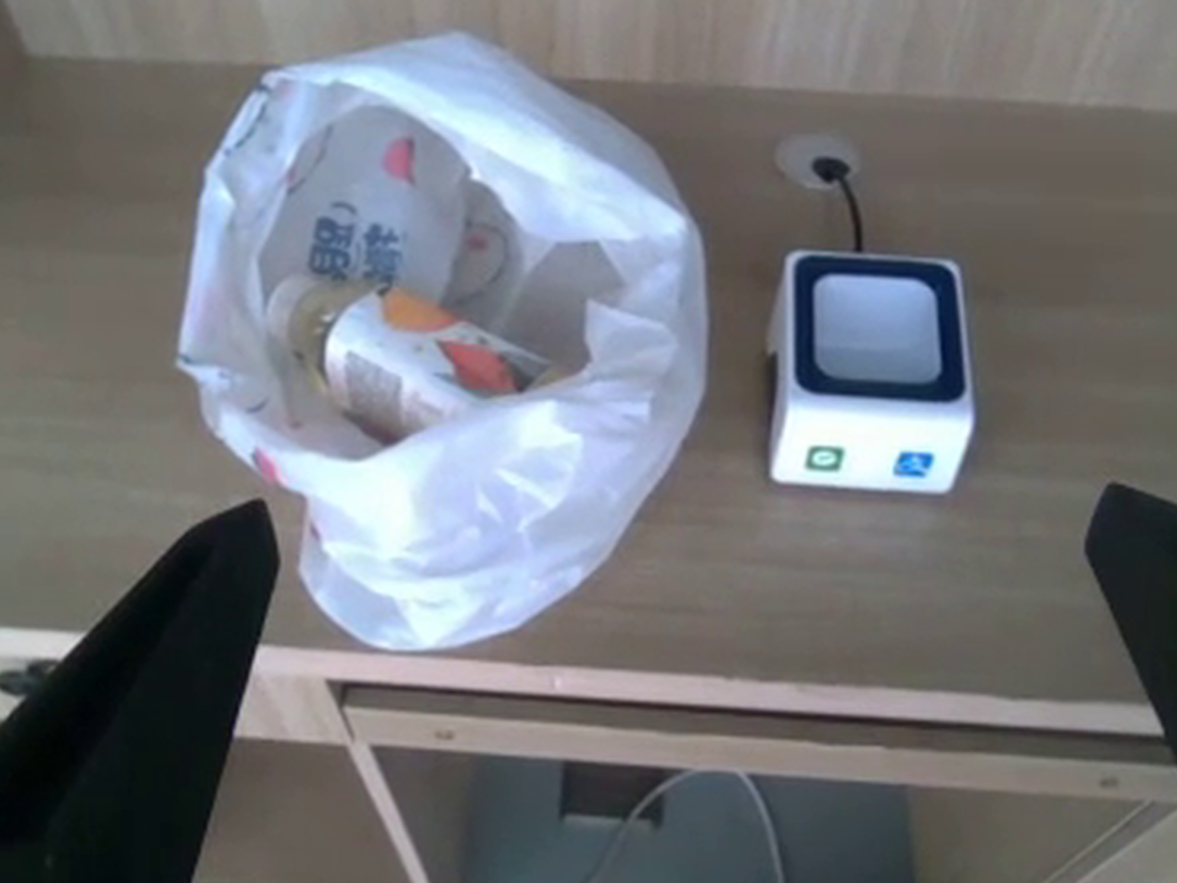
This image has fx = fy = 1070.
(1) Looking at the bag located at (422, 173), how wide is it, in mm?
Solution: ~258mm.
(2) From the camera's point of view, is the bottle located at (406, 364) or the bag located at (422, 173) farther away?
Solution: The bag.
